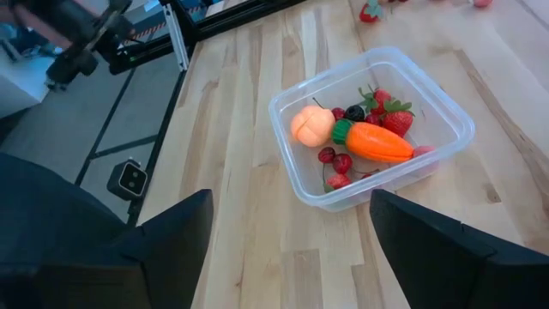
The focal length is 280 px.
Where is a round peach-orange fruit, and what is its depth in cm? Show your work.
Position in the image: (313, 125)
Edges: (305, 145), (318, 105)
Span in pixels = sqrt((318 - 305)**2 + (145 - 105)**2) = 42 px
True span ~ 5.2 cm
Distance from the camera = focal length * true span / span in pixels = 280 * 5.2 / 42 = 34.7 cm
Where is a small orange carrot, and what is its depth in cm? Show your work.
Position in the image: (377, 142)
Edges: (332, 130), (412, 153)
Span in pixels = sqrt((412 - 332)**2 + (153 - 130)**2) = 83 px
True span ~ 8.9 cm
Distance from the camera = focal length * true span / span in pixels = 280 * 8.9 / 83 = 30.0 cm
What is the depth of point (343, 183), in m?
0.29
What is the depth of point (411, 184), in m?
0.29
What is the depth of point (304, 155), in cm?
35.4
